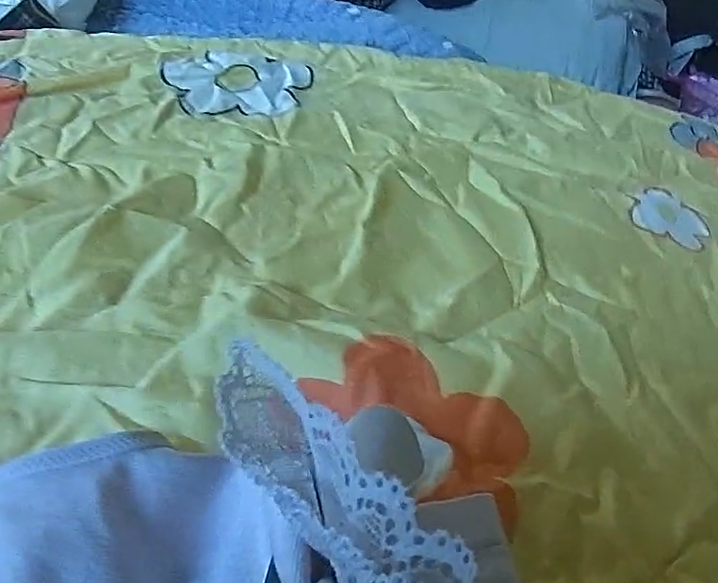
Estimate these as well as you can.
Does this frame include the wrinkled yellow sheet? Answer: Yep
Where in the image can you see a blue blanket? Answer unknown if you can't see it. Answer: column 270, row 6
